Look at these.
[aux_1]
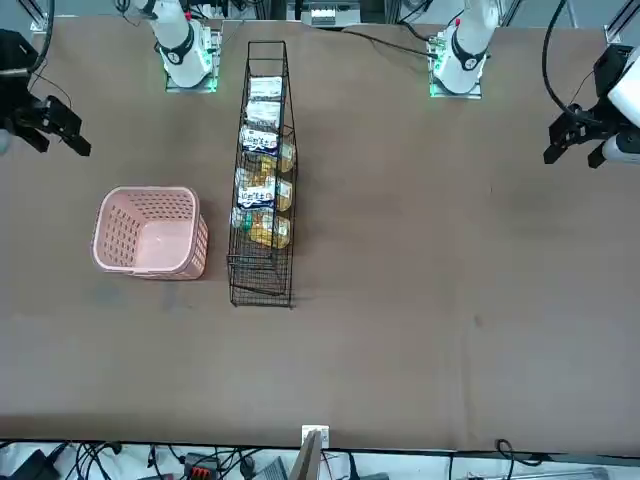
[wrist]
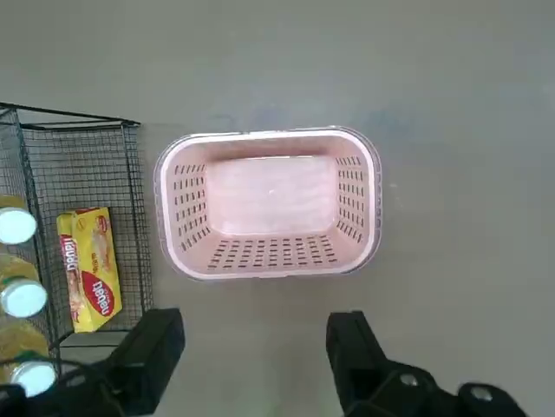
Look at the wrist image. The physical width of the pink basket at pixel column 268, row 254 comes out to 0.197m.
